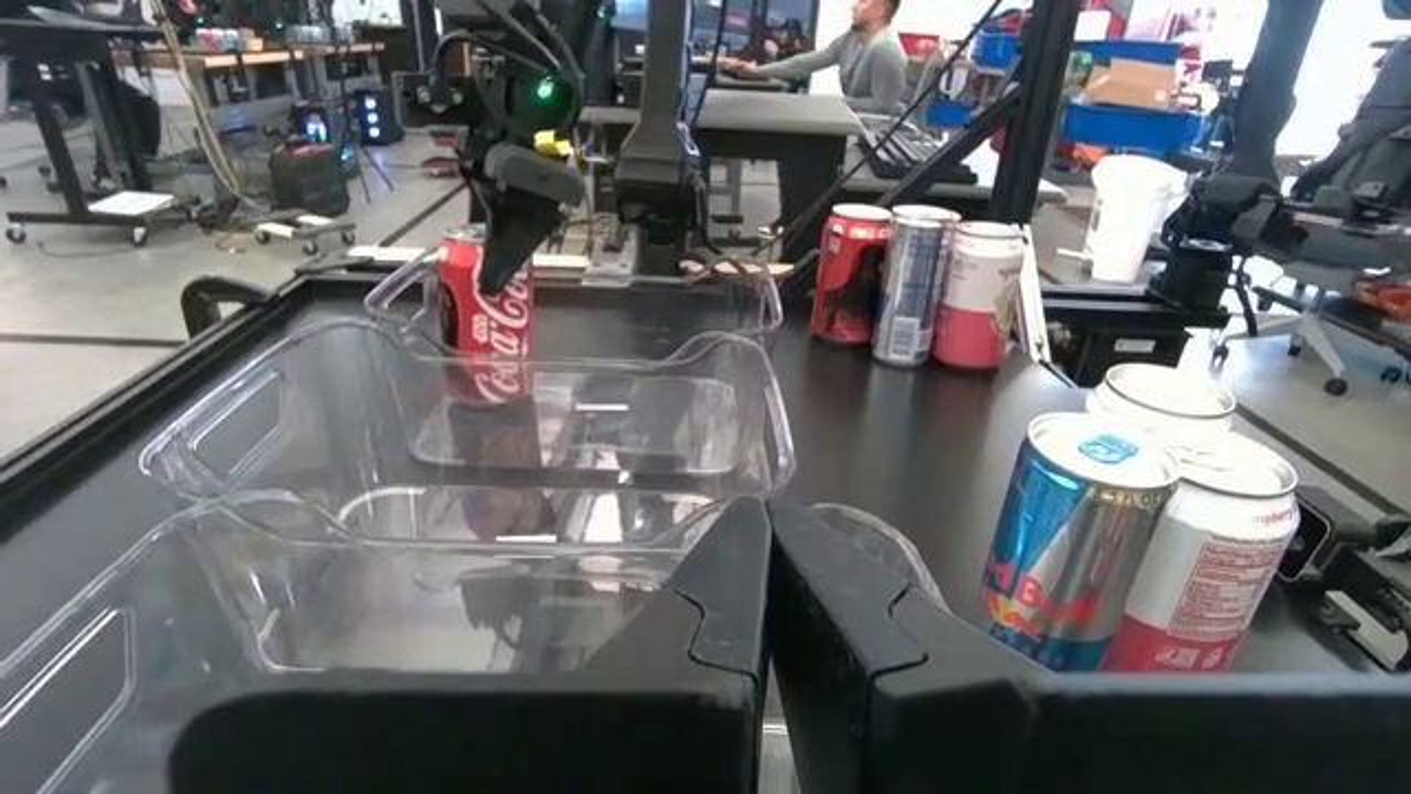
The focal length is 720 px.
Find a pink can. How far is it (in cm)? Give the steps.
Position in the image: (977, 318)
Edge pixels: (967, 366), (995, 224)
Apparent size = √((995 − 967)² + (366 − 224)²) = 145 px
Real size ≈ 12.5 cm
Distance from the camera = focal length × real size ÷ apparent size = 720 × 12.5 ÷ 145 = 62.1 cm
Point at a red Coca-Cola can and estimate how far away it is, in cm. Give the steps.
Position in the image: (860, 223)
Edge pixels: (837, 343), (862, 206)
Apparent size = √((862 − 837)² + (343 − 206)²) = 139 px
Real size ≈ 12.6 cm
Distance from the camera = focal length × real size ÷ apparent size = 720 × 12.6 ÷ 139 = 65.3 cm
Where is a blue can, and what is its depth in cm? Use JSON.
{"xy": [1094, 477], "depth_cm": 23.6}
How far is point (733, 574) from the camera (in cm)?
7.5
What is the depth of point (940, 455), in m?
0.505
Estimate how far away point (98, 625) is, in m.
0.207
